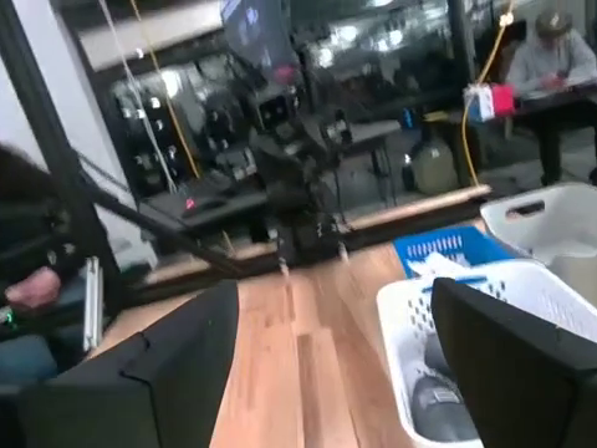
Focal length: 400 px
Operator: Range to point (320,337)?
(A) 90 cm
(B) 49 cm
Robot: B
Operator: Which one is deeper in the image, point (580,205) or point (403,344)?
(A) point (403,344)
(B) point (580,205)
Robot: B
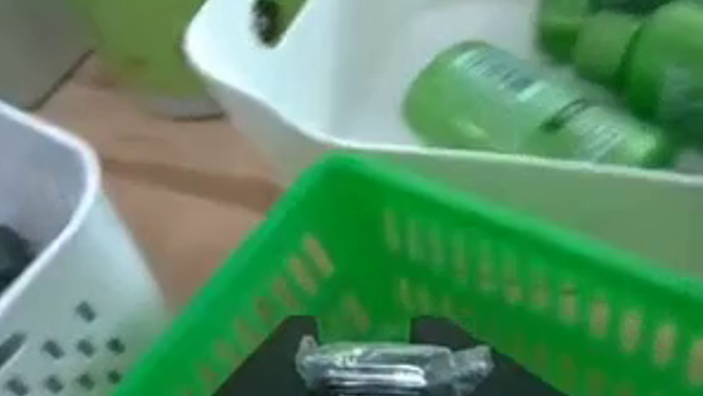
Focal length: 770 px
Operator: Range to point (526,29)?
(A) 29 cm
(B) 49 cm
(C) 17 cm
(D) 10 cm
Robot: A
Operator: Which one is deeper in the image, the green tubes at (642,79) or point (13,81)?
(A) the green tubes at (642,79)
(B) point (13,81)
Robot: B
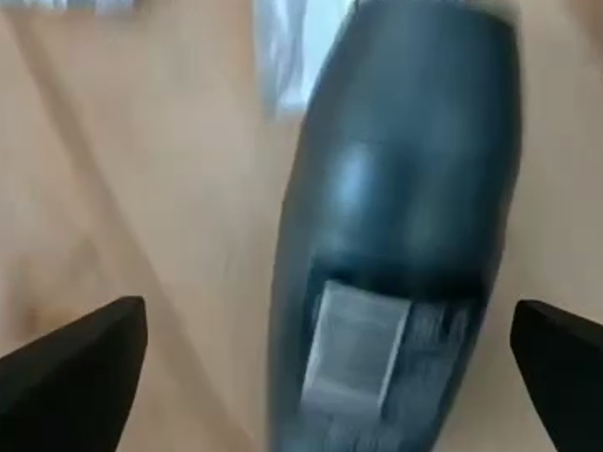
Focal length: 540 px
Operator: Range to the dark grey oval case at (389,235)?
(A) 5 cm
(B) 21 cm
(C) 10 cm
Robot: C
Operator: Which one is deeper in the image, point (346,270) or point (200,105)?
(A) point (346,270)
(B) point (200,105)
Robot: B
